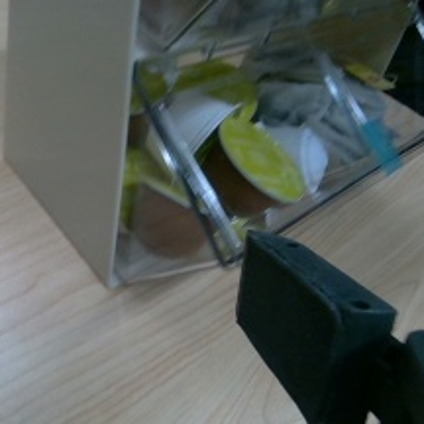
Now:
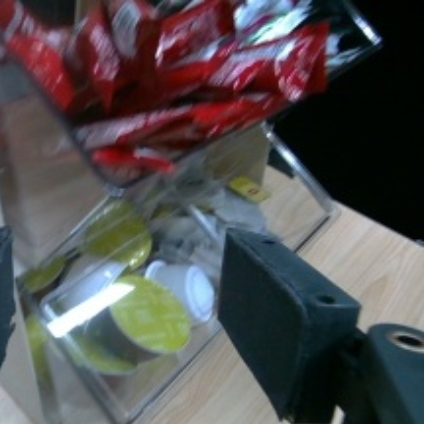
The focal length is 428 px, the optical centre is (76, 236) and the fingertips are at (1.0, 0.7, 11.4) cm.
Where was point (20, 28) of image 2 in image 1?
out of view
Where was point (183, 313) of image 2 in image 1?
[297, 170]
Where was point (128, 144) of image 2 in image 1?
out of view
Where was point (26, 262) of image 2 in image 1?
[149, 46]
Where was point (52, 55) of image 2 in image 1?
out of view
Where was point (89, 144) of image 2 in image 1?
out of view
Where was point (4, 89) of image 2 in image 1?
out of view
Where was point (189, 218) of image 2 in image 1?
[304, 85]
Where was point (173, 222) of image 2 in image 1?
[284, 89]
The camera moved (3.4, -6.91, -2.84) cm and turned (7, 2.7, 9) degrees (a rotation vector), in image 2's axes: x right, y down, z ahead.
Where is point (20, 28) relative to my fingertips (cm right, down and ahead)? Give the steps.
Match in image 1: out of view, so can't triangulate
Depth by eye ≈ 16.1 cm
Right of the camera = (x - centre x) × depth / focal length = (20 - 76) × 16.1 / 428 = -2.1 cm
Down from the camera = (y - centre y) × depth / focal length = (28 - 236) × 16.1 / 428 = -7.8 cm
Offset = (right, down, depth) - fingertips = (-2.1, -7.8, 16.1) - (1.0, 0.7, 11.4) = (-3.1, -8.5, 4.7) cm
Between the fingers? no
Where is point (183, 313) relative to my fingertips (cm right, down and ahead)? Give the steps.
Match in image 1: (297, 170)
Lens distortion: small
Without the rotation = (297, 170) rotated by (-7, -2.7, -9) degrees = (260, 193)
Parallax in y = 193 - 313 = -120 px
Pixels from centre = 193 - 236 = -43 px
Depth = (focal length × move down - pixels from centre × move ahead) / parallax = (428 × (-6.91) - (-43) × (-2.84)) / (-120) = (-2957.48 - 122.12) / (-120) = -3079.6 / (-120) = 25.7 cm
Right of the camera = (x - centre x) × depth / focal length = (183 - 76) × 25.7 / 428 = 6.4 cm
Down from the camera = (y - centre y) × depth / focal length = (313 - 236) × 25.7 / 428 = 4.6 cm
Offset = (right, down, depth) - fingertips = (6.4, 4.6, 25.7) - (1.0, 0.7, 11.4) = (5.4, 3.9, 14.3) cm
Between the fingers? no
